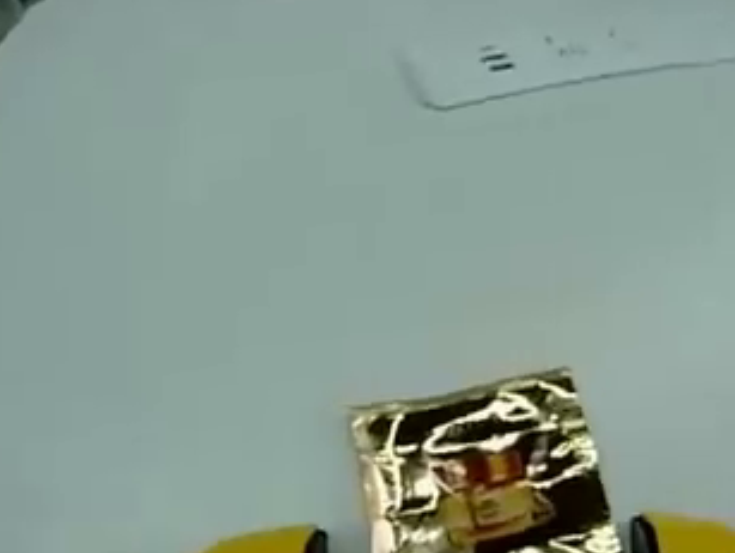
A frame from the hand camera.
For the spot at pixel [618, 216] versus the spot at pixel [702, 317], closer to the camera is the spot at pixel [702, 317].
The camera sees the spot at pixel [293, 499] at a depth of 14.0 cm.
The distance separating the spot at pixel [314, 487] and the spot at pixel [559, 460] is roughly 7.1 cm.
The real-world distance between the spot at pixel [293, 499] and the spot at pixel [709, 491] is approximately 12.4 cm.
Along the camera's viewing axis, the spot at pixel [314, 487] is 14.0 cm out.
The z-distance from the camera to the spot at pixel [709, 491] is 11.3 cm.
